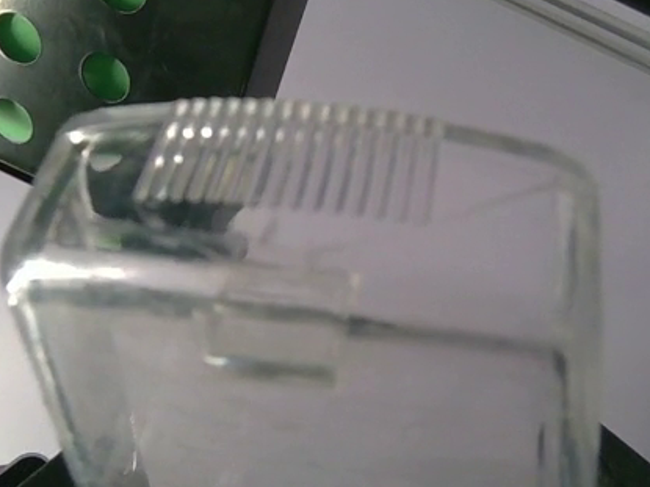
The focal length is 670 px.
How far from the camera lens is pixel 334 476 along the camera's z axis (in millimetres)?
68

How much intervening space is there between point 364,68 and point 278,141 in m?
0.73

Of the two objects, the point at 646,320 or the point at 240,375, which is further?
the point at 646,320

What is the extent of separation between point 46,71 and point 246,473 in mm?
277

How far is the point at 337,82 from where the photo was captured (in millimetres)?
763

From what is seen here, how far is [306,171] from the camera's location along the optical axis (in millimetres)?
65

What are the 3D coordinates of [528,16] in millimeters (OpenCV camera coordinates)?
(241, -269, 784)

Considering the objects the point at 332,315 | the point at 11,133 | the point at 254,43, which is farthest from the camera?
the point at 11,133

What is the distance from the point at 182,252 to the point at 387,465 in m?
0.03

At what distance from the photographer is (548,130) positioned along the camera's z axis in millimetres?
755

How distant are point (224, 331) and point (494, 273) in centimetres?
2.5

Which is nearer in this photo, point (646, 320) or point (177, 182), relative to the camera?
point (177, 182)

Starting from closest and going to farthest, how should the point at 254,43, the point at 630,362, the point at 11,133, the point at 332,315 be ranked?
the point at 332,315
the point at 254,43
the point at 11,133
the point at 630,362

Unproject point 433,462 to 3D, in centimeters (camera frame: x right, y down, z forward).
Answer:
(1.1, 2.1, 6.6)

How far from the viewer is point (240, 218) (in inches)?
2.50

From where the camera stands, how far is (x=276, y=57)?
0.29m

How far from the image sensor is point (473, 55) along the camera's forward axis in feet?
2.53

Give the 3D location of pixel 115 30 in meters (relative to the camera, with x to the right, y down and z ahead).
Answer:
(-0.087, -0.089, 0.279)

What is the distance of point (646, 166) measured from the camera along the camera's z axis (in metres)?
0.75

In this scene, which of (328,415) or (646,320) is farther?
(646,320)

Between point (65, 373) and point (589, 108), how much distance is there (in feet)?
2.59

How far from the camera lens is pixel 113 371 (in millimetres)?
65

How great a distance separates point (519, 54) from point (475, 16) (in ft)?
0.22
